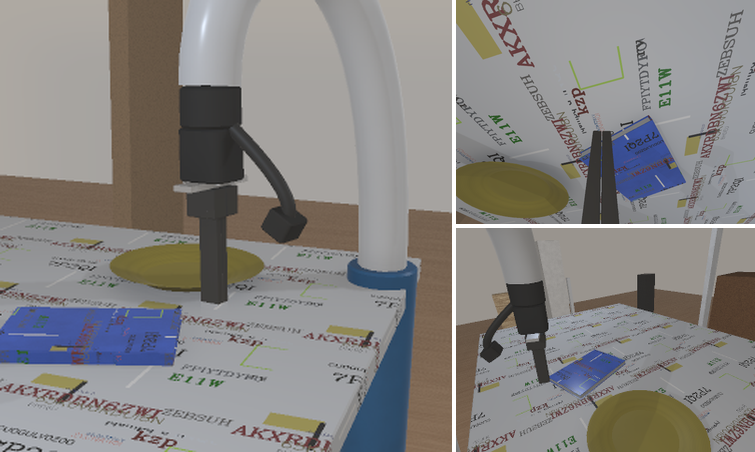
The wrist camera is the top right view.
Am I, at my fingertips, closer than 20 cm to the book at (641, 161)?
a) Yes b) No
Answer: a
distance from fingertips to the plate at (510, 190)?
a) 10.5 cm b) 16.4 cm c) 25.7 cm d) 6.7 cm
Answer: c
